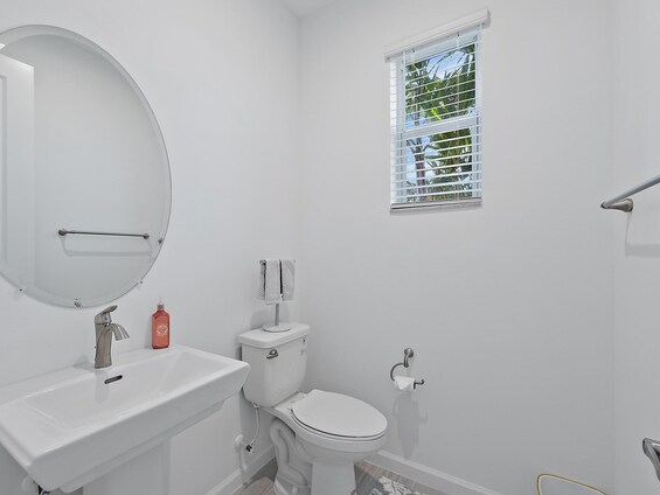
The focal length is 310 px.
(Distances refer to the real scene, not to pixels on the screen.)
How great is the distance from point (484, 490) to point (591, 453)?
507mm

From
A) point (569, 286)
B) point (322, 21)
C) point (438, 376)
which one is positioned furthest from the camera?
point (322, 21)

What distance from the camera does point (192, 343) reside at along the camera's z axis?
140 cm

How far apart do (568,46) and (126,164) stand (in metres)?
1.91

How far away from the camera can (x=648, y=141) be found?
3.23ft

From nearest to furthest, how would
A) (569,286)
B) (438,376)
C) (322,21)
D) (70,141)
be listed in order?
(70,141) → (569,286) → (438,376) → (322,21)

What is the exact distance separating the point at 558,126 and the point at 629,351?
3.06 ft

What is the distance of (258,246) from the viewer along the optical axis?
179 cm

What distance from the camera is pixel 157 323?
1218 mm

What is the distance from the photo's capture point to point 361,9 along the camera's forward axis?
190cm

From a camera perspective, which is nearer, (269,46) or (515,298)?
(515,298)

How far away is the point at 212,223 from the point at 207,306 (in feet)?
1.32

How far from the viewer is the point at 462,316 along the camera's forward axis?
1.62m

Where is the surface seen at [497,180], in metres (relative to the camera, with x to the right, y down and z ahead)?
(0.80, -0.32, 1.54)

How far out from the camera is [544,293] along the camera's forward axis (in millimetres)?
1443

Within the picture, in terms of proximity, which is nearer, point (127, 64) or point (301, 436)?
point (127, 64)

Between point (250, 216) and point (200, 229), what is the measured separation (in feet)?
1.11

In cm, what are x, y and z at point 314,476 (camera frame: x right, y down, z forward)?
(-8, 107, 146)

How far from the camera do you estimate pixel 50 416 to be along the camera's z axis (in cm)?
82

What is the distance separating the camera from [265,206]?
6.05 ft

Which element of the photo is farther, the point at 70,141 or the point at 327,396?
the point at 327,396

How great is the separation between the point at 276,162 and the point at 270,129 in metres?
0.20

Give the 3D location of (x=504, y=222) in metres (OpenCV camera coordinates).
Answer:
(0.82, -0.12, 1.53)
